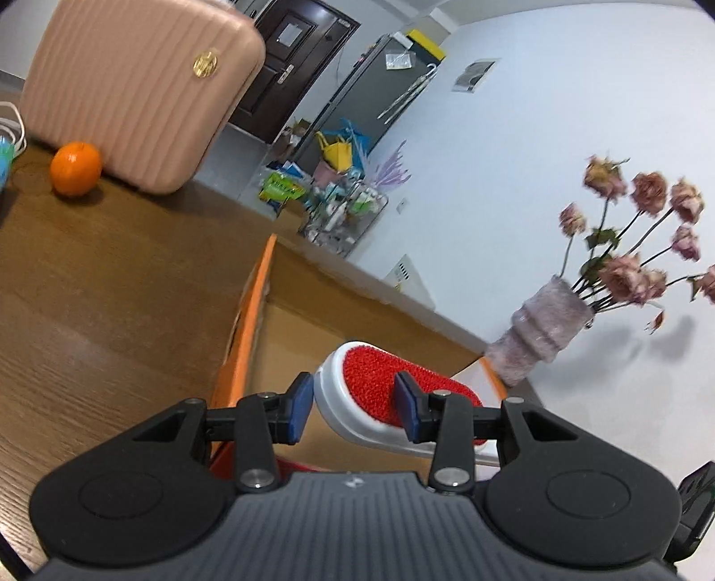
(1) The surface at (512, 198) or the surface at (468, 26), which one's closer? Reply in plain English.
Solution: The closer one is the surface at (512, 198).
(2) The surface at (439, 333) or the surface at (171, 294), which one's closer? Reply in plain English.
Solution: The closer one is the surface at (171, 294).
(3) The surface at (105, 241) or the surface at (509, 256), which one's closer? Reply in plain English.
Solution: The closer one is the surface at (105, 241).
